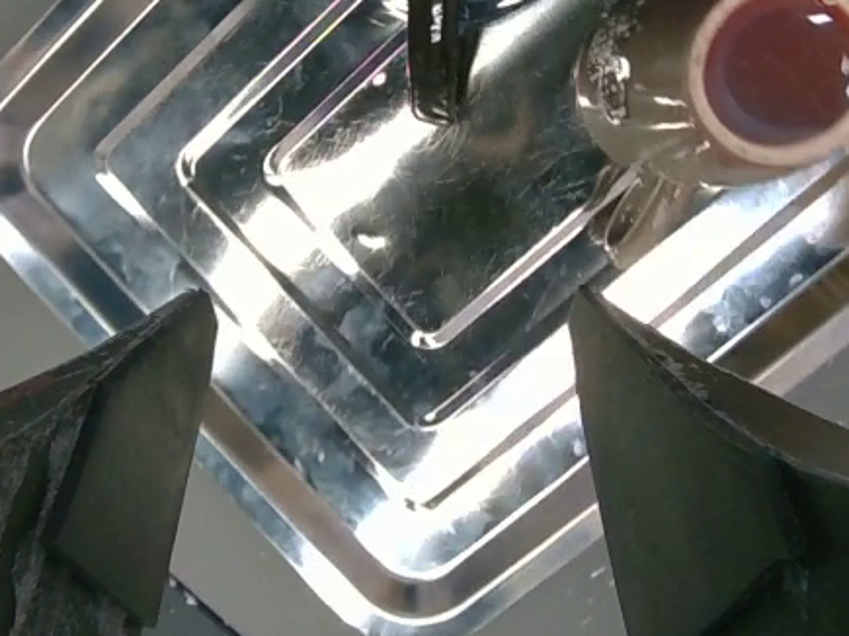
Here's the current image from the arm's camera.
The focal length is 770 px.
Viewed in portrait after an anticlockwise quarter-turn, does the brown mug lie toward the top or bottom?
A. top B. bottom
A. top
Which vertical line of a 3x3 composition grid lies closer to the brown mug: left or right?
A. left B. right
B. right
